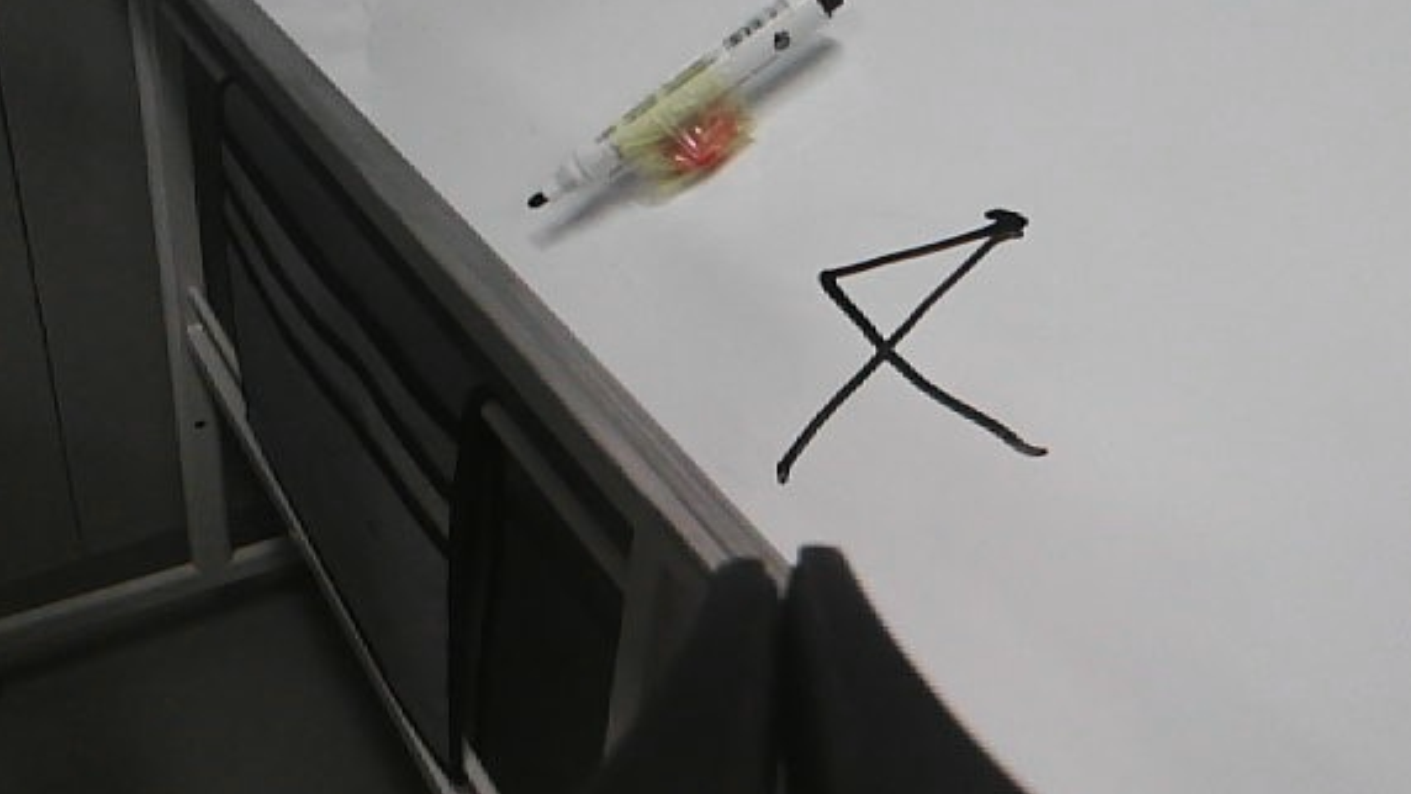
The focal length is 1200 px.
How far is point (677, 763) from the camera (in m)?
0.077
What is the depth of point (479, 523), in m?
0.614
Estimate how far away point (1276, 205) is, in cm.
32.6
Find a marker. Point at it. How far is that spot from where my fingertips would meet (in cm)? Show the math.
Where the fingertips would meet: at (794, 644), depth ~ 11.7 cm
Marker: at (686, 126), depth ~ 41.3 cm
Ahead = object depth - fingertip depth = 41.3 - 11.7 = 29.6 cm
Right of the fingertips ~ -3.5 cm
Down from the fingertips ~ -9.7 cm
Distance = sqrt(ahead**2 + right**2 + down**2) = sqrt(29.6**2 + (-3.5)**2 + (-9.7)**2) = 31.3 cm
